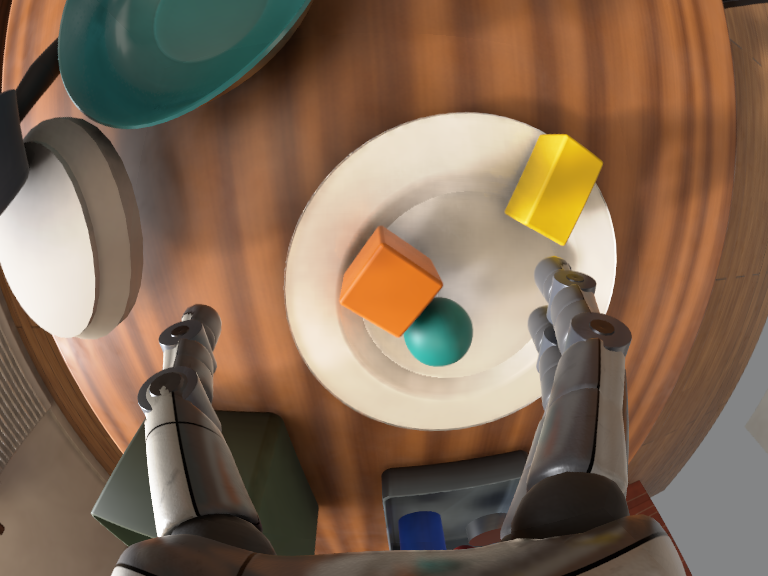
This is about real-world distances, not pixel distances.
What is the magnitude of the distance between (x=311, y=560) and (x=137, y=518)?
0.222 meters

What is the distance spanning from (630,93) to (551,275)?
0.571 feet

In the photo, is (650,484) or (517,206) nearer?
(517,206)

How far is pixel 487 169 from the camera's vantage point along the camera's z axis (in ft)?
0.525

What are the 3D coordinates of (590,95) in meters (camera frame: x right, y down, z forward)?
(0.132, -0.123, 0.153)

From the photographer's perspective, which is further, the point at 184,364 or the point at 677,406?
the point at 677,406

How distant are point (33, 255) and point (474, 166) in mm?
260

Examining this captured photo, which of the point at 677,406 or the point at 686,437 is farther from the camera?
the point at 686,437

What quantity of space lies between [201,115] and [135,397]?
26.4cm

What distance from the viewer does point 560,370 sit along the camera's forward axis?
65 millimetres

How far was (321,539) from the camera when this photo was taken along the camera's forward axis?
14.15 inches

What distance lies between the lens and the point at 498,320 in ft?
0.690

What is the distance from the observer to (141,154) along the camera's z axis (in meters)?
0.157

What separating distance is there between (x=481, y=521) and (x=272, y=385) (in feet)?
0.863

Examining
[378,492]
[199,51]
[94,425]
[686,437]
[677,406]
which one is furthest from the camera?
[686,437]

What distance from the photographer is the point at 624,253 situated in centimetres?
19.9

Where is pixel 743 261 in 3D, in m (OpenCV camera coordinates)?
(2.038, -0.150, 1.016)

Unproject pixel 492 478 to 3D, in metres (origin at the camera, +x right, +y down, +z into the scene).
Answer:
(0.100, 0.176, 0.254)

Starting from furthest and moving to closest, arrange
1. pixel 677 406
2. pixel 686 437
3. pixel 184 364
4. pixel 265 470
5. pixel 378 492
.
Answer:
pixel 686 437
pixel 677 406
pixel 378 492
pixel 265 470
pixel 184 364

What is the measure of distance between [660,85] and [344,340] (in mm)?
299

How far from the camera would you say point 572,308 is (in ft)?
0.271

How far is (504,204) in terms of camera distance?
178mm

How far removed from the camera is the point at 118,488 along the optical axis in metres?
0.150
